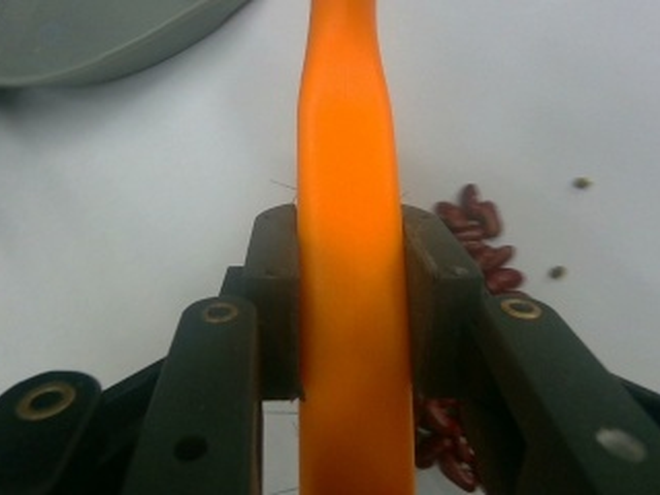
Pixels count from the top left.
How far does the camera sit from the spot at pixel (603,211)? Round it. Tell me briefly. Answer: Estimated at 17 cm.
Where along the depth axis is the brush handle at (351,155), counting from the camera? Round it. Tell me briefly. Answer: 8 cm.
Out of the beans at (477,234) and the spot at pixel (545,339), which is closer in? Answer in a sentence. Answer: The spot at pixel (545,339) is closer.
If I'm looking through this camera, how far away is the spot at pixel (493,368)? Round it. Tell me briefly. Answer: About 7 cm from the camera.
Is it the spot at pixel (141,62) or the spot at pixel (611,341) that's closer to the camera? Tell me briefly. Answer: The spot at pixel (611,341), by the look of it.
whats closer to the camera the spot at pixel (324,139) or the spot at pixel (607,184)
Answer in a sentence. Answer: The spot at pixel (324,139) is closer to the camera.
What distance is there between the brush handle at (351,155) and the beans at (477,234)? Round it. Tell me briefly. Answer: ~11 cm
